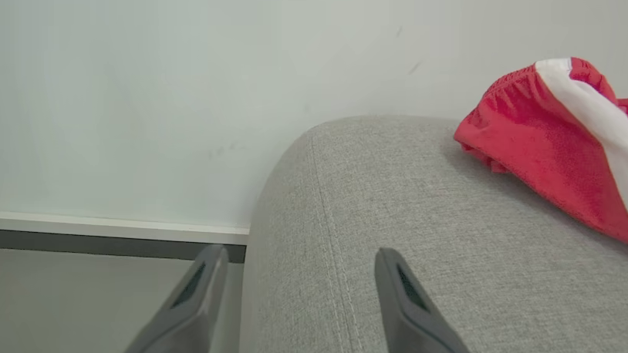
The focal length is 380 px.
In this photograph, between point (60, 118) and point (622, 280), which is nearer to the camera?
point (622, 280)

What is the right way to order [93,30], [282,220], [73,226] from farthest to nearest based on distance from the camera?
1. [73,226]
2. [93,30]
3. [282,220]

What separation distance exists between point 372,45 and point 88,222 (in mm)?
459

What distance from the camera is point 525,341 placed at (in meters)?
0.145

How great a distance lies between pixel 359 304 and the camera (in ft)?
0.566

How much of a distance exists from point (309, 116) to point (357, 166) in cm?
24.4

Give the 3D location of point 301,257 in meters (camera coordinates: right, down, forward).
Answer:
(-0.008, 0.049, 0.221)

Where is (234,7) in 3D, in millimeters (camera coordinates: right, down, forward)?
(-85, -179, 426)

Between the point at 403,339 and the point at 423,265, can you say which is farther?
the point at 423,265

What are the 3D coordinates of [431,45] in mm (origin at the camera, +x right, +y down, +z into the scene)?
(138, -153, 470)

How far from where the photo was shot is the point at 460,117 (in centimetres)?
52.4

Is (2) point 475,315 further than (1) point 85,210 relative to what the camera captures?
No

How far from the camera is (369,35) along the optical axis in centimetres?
45.8

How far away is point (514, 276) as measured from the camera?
174 millimetres

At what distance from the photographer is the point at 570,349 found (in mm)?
141

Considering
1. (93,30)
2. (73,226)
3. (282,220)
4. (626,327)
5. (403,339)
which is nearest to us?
(403,339)

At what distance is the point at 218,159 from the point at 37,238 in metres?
0.311

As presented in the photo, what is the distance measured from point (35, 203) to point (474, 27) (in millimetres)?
619

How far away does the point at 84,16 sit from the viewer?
411 millimetres

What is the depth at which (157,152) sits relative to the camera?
0.502m

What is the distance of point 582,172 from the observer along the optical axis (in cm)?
20.6

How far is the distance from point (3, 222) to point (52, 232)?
6.6 cm
